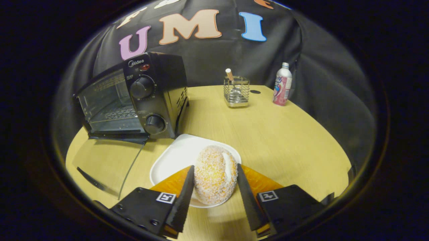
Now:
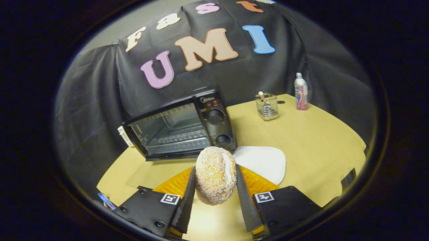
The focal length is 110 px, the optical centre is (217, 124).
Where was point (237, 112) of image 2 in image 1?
[200, 94]
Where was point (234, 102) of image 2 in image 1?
[202, 84]
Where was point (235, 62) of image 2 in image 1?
[215, 42]
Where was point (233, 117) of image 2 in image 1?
[192, 98]
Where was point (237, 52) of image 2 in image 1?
[221, 33]
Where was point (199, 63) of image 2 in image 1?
[176, 38]
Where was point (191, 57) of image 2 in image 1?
[169, 32]
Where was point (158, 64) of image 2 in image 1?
[136, 38]
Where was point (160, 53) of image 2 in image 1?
[142, 28]
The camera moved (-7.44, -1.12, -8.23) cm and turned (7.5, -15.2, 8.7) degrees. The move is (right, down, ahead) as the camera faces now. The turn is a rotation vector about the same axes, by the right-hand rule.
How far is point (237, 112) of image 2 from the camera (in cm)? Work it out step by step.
Match in image 1: (200, 94)
Lens distortion: too large to triangulate
Depth ≈ 57.8 cm
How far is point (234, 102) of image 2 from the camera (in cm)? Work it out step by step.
Match in image 1: (202, 84)
Lens distortion: too large to triangulate
Depth ≈ 71.1 cm
